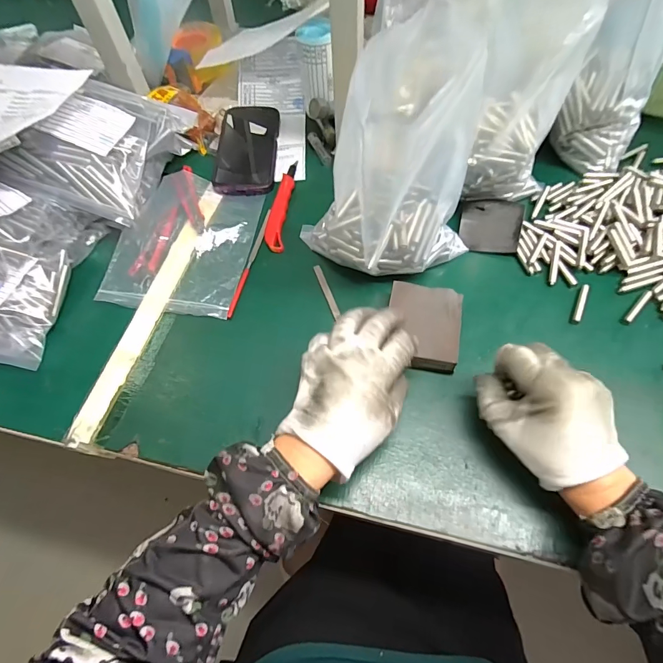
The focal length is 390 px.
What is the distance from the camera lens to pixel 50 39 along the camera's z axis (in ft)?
2.176

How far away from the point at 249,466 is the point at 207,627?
9.9cm

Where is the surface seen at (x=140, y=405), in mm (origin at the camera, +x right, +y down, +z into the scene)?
(-179, 69, 366)

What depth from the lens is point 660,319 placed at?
38.4cm

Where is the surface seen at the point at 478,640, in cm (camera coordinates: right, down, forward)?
(16.8, 35.3, 44.8)

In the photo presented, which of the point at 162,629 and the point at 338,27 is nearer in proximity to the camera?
the point at 162,629

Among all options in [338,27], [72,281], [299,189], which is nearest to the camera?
[338,27]

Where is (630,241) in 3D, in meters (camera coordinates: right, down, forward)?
(0.316, -0.095, 0.414)

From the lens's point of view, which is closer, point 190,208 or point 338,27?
point 338,27

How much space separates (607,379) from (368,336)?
227mm

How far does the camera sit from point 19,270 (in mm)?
408

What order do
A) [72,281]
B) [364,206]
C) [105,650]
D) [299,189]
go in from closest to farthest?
1. [105,650]
2. [364,206]
3. [72,281]
4. [299,189]

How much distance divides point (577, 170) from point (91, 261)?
24.22 inches

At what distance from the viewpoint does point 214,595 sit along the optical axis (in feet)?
0.811

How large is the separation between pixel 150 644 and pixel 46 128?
49.6 centimetres

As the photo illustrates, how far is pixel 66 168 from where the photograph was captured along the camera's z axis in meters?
0.434

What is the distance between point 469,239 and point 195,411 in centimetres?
34.6

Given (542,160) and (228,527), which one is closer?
(228,527)

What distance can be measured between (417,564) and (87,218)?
58.8 centimetres

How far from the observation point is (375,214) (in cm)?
35.1

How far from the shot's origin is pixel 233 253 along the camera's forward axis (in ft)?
1.490

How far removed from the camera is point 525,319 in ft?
1.291

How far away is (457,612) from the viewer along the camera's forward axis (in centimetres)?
46.5
